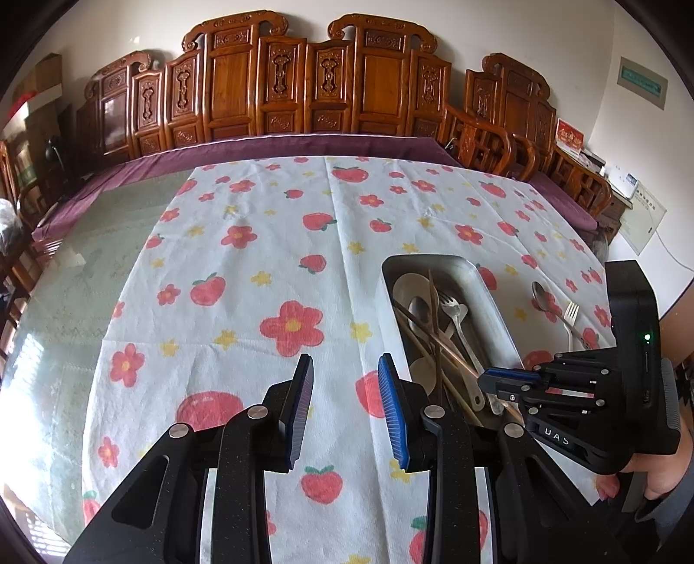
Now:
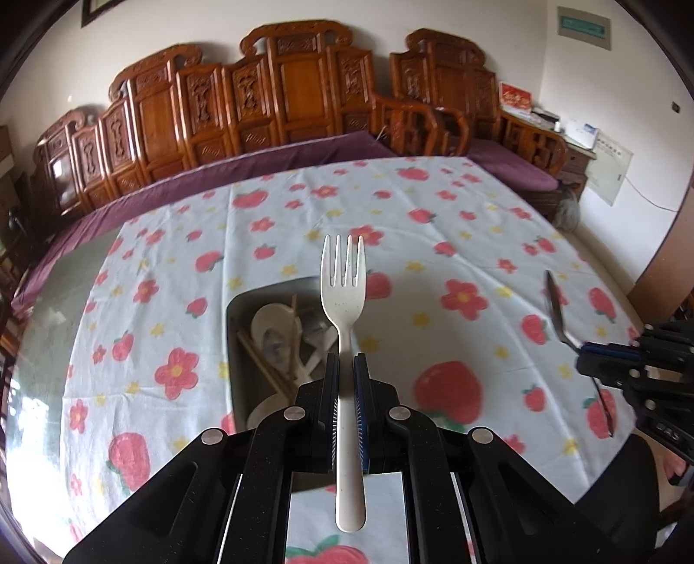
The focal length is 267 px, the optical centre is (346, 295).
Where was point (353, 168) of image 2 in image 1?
[442, 171]
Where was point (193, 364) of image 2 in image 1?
[315, 320]
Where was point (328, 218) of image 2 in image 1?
[434, 210]
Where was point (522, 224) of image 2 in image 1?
[579, 255]
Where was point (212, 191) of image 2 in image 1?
[303, 158]
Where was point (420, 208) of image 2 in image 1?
[506, 221]
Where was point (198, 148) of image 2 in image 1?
[267, 116]
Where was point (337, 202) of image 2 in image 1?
[438, 199]
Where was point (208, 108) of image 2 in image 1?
[286, 80]
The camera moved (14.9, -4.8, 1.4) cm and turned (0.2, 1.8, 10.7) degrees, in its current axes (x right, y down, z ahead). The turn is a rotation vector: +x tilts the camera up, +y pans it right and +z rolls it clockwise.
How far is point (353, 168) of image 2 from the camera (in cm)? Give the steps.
In image 1: (442, 171)
Lens distortion: too large to triangulate
Depth by eye: about 60.0 cm
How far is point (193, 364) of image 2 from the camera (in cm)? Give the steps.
In image 1: (315, 320)
Lens distortion: too large to triangulate
Depth by eye: about 27.8 cm
